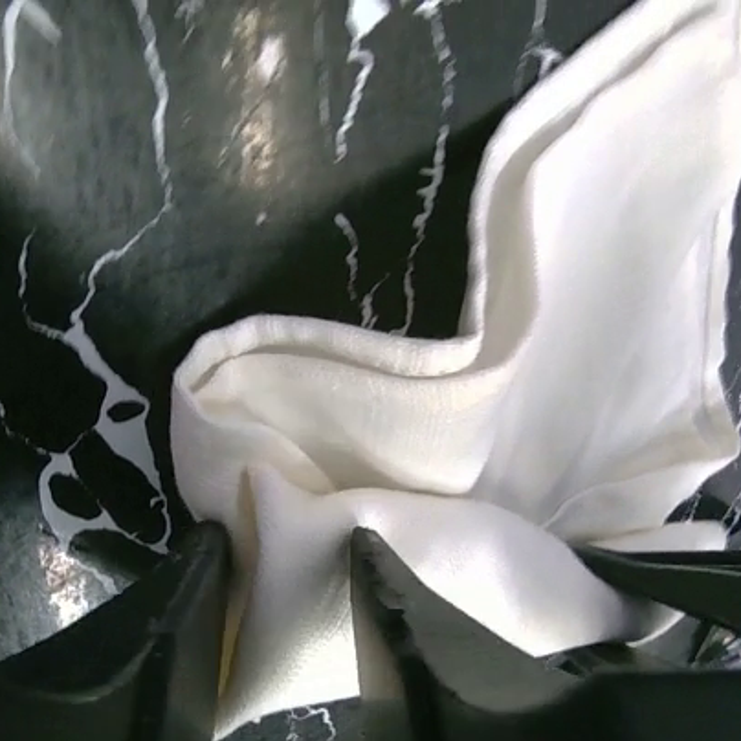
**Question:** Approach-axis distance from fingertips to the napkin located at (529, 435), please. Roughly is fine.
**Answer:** 6 cm

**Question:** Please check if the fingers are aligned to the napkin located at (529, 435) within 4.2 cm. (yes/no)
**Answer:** no

